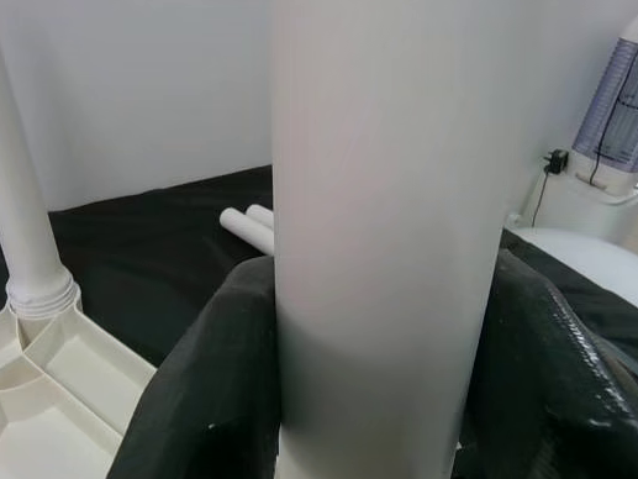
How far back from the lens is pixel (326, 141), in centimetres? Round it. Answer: about 6 centimetres
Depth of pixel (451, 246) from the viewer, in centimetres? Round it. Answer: about 6 centimetres
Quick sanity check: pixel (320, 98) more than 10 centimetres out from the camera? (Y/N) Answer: N
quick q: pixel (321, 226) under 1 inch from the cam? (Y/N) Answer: N
